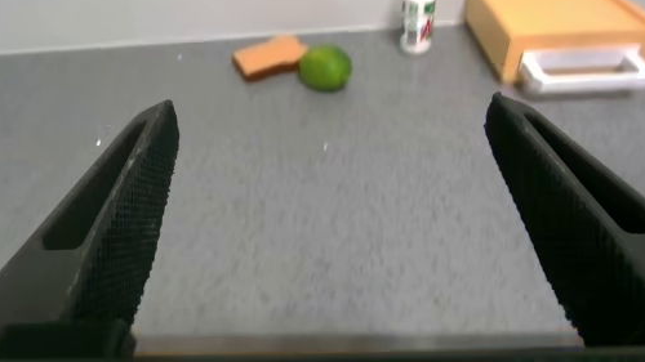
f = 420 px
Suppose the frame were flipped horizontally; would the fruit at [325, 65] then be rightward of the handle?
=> Yes
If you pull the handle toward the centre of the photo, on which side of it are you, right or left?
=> Left
